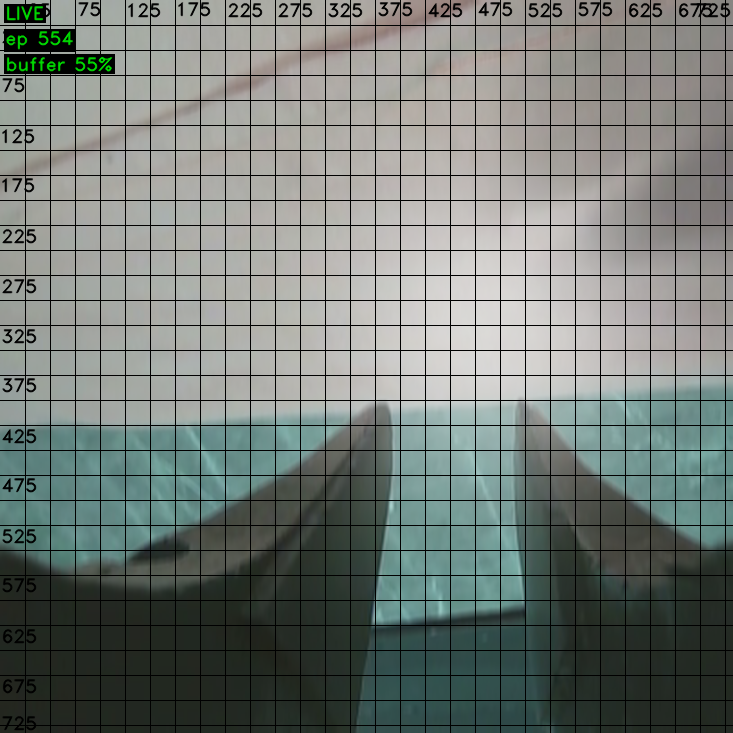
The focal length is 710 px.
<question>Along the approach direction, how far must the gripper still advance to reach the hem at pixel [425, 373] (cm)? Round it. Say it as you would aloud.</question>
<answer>five centimetres</answer>
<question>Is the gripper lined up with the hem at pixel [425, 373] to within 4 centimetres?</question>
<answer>no</answer>
